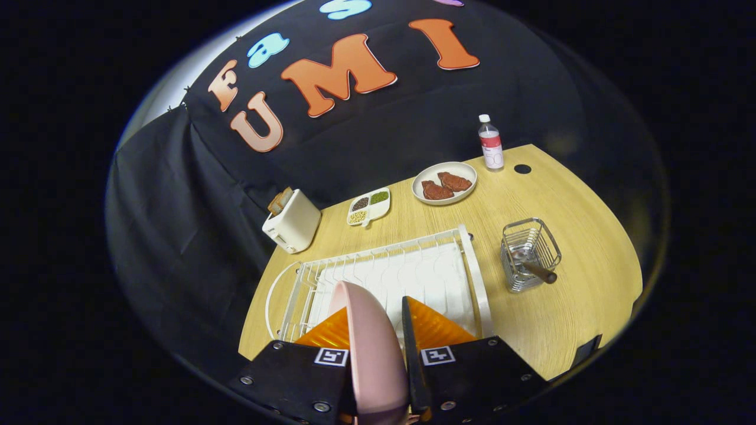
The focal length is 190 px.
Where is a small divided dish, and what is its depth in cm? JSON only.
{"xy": [369, 206], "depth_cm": 62.5}
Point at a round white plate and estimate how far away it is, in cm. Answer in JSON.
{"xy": [444, 182], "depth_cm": 54.4}
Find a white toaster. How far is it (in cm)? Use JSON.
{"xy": [292, 223], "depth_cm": 57.0}
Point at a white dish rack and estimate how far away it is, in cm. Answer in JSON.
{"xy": [407, 277], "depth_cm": 36.5}
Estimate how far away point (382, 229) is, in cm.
53.5
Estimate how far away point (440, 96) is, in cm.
49.0
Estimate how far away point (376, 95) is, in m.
0.515
